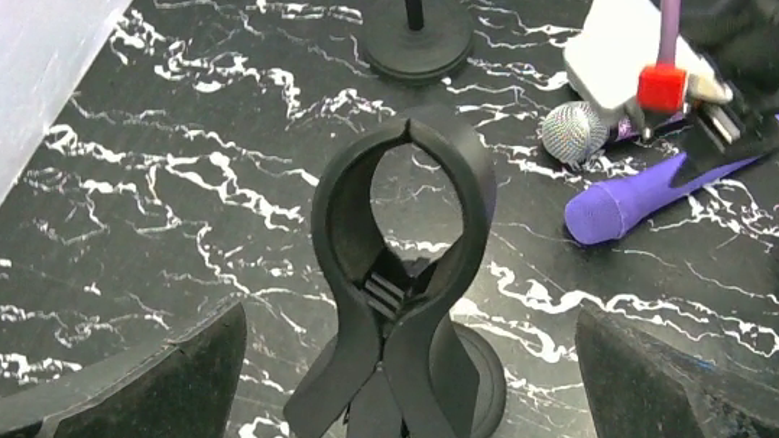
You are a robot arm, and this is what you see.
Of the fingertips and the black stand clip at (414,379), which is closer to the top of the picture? the fingertips
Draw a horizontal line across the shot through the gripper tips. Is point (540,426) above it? no
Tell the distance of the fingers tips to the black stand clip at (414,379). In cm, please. 1.6 cm
